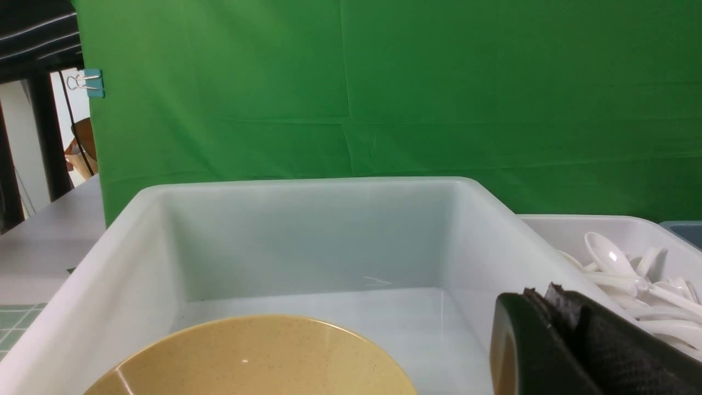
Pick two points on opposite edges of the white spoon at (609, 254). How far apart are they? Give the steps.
Real size: about 3.3 cm
Opposite edges: (596, 264), (619, 249)
Size in the image = sqrt((619 - 596)^2 + (264 - 249)^2) = 27 px
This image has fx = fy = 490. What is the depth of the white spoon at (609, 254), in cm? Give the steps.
Distance from the camera = focal length * real size / size in the image = 490 * 3.3 / 27 = 59.9 cm
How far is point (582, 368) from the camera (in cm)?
9.0
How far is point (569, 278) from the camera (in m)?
0.39
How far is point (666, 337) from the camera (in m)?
0.49
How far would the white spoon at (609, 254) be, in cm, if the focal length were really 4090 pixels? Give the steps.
Distance from the camera = focal length * real size / size in the image = 4090 * 3.3 / 27 = 499.9 cm
